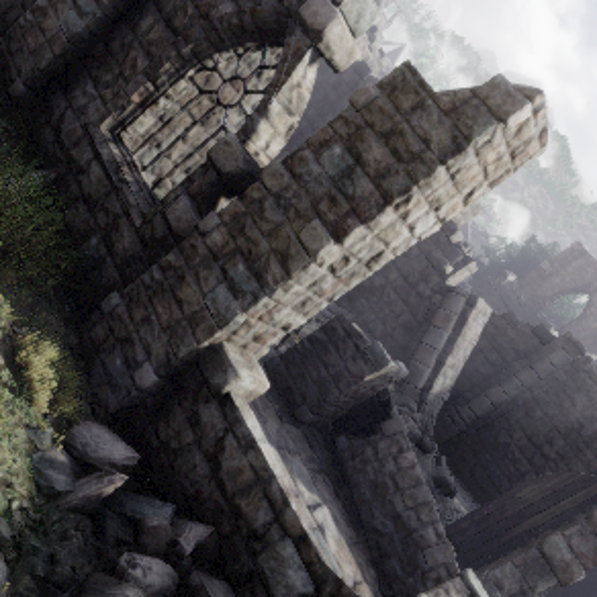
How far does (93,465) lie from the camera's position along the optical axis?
678 cm

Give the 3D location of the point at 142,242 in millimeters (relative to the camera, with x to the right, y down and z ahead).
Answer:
(-2147, -754, 8655)

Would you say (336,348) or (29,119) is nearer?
(29,119)

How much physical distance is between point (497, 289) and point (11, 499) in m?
33.8

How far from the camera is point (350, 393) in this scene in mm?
12279

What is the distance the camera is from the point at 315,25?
8.27 m

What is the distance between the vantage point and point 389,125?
7340 mm

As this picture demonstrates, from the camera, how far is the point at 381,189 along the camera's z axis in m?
7.20

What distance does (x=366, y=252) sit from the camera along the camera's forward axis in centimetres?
779

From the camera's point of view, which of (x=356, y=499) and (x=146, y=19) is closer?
(x=146, y=19)

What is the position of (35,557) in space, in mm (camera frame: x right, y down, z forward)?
(-2348, 2305, 5540)

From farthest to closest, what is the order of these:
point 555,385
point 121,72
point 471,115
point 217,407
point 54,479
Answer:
point 555,385, point 121,72, point 217,407, point 471,115, point 54,479

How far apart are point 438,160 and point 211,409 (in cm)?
376

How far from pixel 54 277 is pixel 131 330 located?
1.23 meters

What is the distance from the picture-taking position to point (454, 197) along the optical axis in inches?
305

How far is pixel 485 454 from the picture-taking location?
24.8 meters

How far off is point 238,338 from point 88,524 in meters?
2.80

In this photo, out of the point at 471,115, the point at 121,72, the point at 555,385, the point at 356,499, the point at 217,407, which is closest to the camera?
the point at 471,115

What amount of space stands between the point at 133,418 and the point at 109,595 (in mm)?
2910

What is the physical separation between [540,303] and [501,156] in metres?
35.8

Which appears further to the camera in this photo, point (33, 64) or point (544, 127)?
point (33, 64)

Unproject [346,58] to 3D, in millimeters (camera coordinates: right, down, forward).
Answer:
(579, -3159, 8807)

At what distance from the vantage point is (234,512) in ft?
23.9
